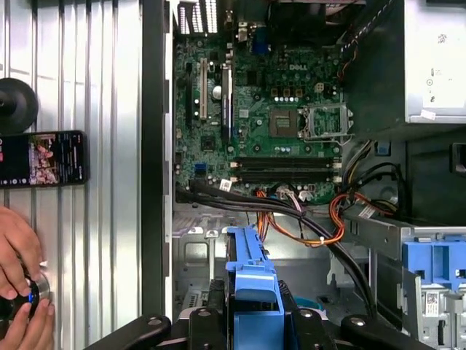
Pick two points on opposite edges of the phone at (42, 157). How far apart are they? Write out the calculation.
Actual size ~ 7.7 cm
Edge pixels: (42, 133), (44, 186)
Size in the image = sqrt((44 - 42)**2 + (186 - 133)**2) = 53 px
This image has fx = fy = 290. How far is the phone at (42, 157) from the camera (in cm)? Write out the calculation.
Depth = focal length * actual size / size in the image = 290 * 7.7 / 53 = 42.1 cm
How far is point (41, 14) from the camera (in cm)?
42.7
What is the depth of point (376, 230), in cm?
33.0
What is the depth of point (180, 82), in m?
0.416
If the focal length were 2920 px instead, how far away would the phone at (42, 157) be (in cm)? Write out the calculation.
Depth = focal length * actual size / size in the image = 2920 * 7.7 / 53 = 424.2 cm
